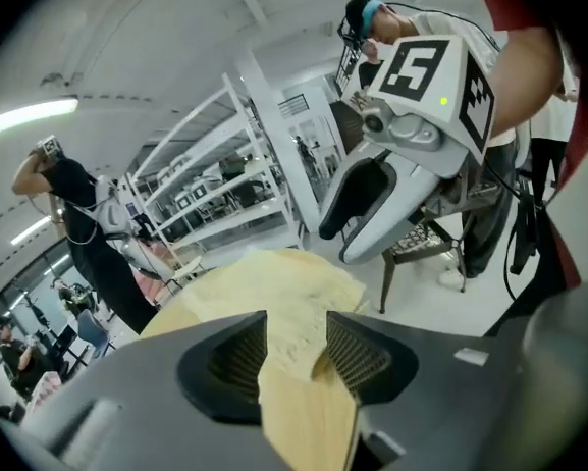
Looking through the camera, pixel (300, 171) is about 181 cm away.
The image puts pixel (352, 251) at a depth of 12 cm.
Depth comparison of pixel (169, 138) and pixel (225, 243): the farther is pixel (225, 243).
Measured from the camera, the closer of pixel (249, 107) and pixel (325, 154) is pixel (249, 107).
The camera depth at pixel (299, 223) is 217 cm.
